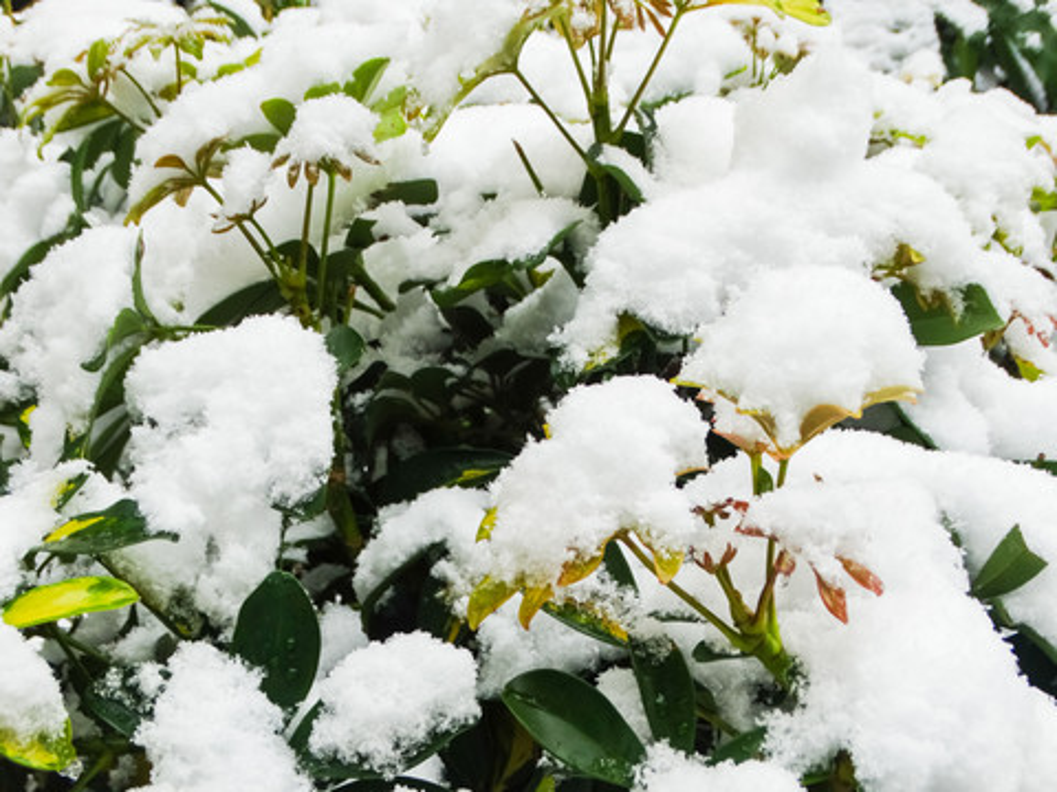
- What's the length of the vector from the plant stem at (324, 240) to the green leaf at (280, 636), in inches?
= 11.6
- Need to know the nearer one: the plant stem at (324, 240) or the green leaf at (280, 636).
= green leaf
- Compute the depth of point (208, 577) in camera coordinates. Answer in inches.
= 33.0
- Camera-to-point (956, 174) range, in inches?
= 38.9
- From this vantage point, how far off is point (917, 190), in inches?
= 34.9
- how far away is point (465, 568) from the camera in this shot
Answer in inches.
= 33.8
